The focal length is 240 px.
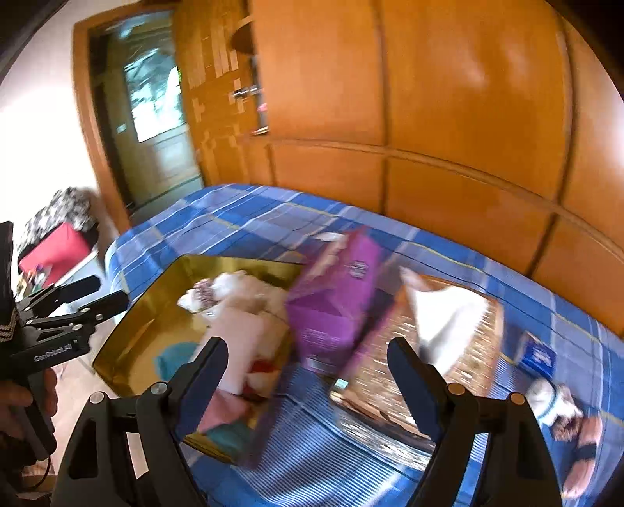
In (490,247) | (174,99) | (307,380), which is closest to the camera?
(307,380)

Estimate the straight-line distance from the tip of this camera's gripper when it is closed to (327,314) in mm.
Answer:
60

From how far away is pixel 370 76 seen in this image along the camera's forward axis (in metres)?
0.356

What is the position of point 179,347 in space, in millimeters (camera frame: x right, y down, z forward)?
(-148, 86, 240)

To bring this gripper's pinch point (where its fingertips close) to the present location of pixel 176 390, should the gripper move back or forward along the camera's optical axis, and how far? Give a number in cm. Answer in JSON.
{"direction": "back", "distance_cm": 6.2}

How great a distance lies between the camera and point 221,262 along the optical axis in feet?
1.302

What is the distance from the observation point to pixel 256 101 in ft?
3.499

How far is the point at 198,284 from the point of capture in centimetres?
34.0

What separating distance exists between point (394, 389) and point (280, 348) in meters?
0.171

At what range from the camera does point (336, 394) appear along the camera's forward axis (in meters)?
0.163

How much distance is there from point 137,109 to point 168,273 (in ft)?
11.766

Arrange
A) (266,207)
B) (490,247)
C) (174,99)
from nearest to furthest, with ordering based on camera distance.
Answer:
(490,247)
(266,207)
(174,99)

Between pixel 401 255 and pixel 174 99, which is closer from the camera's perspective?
pixel 401 255

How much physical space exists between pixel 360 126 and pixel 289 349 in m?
0.469

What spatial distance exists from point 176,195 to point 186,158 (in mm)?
616

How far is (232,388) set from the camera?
0.204 meters

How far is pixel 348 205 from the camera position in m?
0.581

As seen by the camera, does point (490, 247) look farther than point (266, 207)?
No

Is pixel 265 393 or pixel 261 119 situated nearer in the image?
pixel 265 393

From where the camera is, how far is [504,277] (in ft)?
1.120

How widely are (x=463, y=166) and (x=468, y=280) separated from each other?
21.6 cm

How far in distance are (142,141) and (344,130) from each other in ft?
11.058

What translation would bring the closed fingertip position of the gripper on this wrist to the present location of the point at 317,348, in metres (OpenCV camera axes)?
(0.009, 0.037, 0.096)

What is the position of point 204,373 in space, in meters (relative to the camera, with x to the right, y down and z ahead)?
(-0.040, 0.040, 0.082)

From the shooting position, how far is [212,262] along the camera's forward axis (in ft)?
1.323

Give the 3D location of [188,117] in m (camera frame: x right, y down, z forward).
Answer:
(-0.967, -1.269, 1.482)

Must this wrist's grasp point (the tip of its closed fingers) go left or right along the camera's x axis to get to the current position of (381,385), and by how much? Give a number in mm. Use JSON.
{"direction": "right", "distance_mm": 53}
